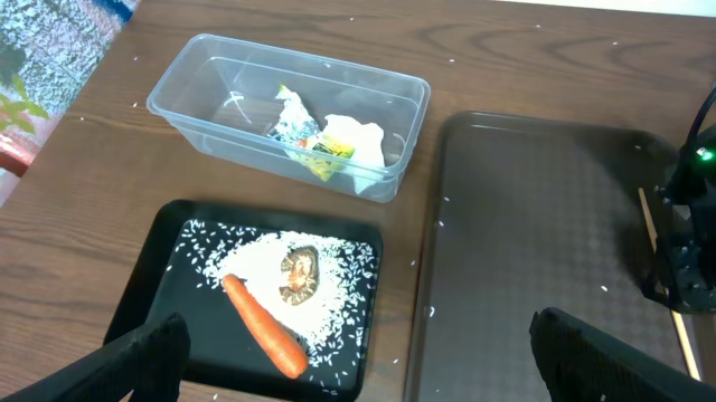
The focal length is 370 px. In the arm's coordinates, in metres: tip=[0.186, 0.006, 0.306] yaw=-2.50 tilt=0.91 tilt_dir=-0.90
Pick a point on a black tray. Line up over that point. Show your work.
Black tray: at (229, 363)
Spot straight below the gripper: (370, 363)
Error right in the image ~ -0.149 m
Error up in the image ~ -0.001 m
Image right, in the arm's axes = (cos(yaw), sin(yaw)) = (cos(-2.50), sin(-2.50)) = (-0.801, -0.598)
Image up, in the arm's axes = (-sin(yaw), cos(yaw)) = (0.598, -0.801)
Move = error right * image right + error up * image up = -0.149 * (-0.801, -0.598) + (-0.001) * (0.598, -0.801) = (0.119, 0.090) m
Target = tip + move = (0.186, 0.006) + (0.119, 0.090) = (0.305, 0.096) m
Length of the move = sqrt(0.119**2 + 0.090**2) = 0.149 m
Already lined up (within 0.02 m)? 0.149 >= 0.02, so no
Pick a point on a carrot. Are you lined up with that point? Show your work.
Carrot: at (280, 345)
Spot straight below the gripper: (370, 363)
Error right in the image ~ -0.090 m
Error up in the image ~ 0.016 m
Image right, in the arm's axes = (cos(yaw), sin(yaw)) = (cos(-2.50), sin(-2.50)) = (-0.801, -0.598)
Image up, in the arm's axes = (-sin(yaw), cos(yaw)) = (0.598, -0.801)
Move = error right * image right + error up * image up = -0.090 * (-0.801, -0.598) + 0.016 * (0.598, -0.801) = (0.082, 0.041) m
Target = tip + move = (0.186, 0.006) + (0.082, 0.041) = (0.268, 0.047) m
Length of the move = sqrt(0.082**2 + 0.041**2) = 0.092 m
Lined up (within 0.02 m)? 0.092 >= 0.02, so no
